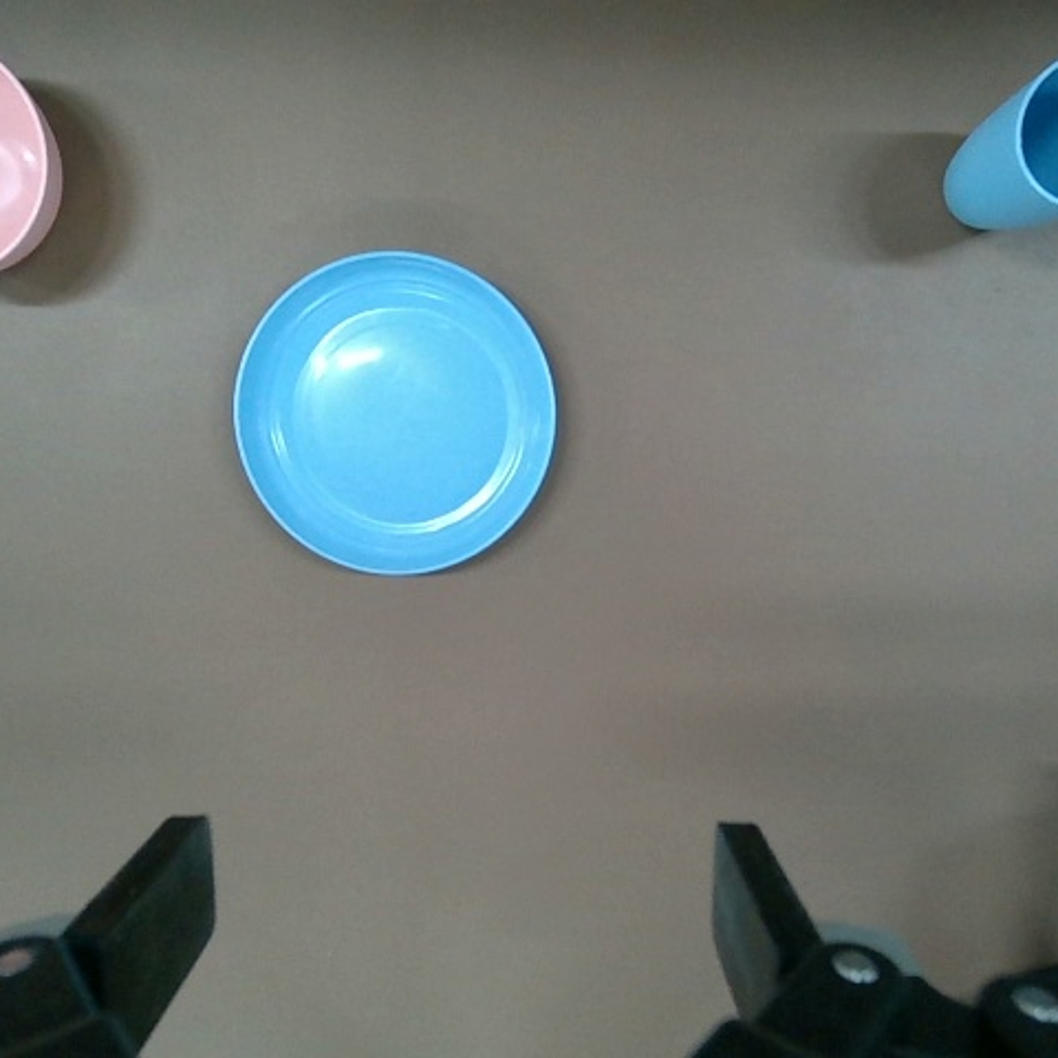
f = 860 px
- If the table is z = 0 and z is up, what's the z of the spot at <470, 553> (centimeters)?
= 2.3
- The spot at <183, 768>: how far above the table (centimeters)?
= 0.0
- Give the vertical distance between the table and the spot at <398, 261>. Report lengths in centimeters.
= 1.6
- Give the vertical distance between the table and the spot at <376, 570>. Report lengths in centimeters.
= 2.3
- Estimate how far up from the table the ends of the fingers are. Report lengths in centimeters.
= 40.1
